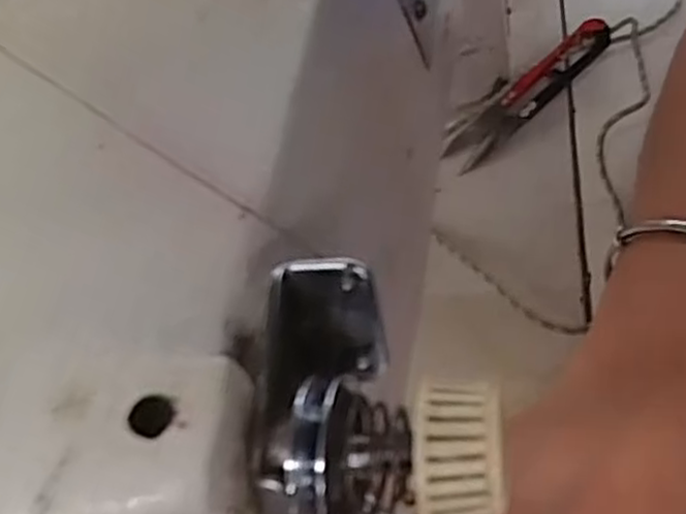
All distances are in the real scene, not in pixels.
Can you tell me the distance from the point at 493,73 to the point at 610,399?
18.7cm

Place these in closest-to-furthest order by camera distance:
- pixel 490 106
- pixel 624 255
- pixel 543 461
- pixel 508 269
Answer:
pixel 543 461, pixel 624 255, pixel 508 269, pixel 490 106

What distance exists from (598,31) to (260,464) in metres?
0.34

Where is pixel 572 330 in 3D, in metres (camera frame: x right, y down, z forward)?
(0.091, 0.030, 0.297)

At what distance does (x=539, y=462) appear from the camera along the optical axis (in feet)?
0.73

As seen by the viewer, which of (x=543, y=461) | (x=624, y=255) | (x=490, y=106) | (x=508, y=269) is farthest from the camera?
(x=490, y=106)

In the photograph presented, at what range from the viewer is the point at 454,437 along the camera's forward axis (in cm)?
7.6

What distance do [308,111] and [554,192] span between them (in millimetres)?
260

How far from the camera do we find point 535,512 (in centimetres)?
21.4

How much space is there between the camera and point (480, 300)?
31.7 centimetres

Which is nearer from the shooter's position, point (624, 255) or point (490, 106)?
point (624, 255)

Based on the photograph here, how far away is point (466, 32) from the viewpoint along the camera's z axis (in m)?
0.33

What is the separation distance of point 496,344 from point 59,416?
0.25m

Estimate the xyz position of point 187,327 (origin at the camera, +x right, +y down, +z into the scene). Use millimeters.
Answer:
(-16, 7, 89)

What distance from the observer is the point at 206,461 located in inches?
3.00

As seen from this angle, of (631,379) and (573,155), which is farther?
(573,155)

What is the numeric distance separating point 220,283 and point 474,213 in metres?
0.27

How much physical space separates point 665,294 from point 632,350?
0.02 m

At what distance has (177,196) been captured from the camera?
0.10 meters

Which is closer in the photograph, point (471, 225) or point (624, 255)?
point (624, 255)

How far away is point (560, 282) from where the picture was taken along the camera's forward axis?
1.042ft

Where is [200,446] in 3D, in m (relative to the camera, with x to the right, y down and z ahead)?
(-0.012, 0.017, 0.077)

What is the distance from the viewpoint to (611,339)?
24.8 centimetres
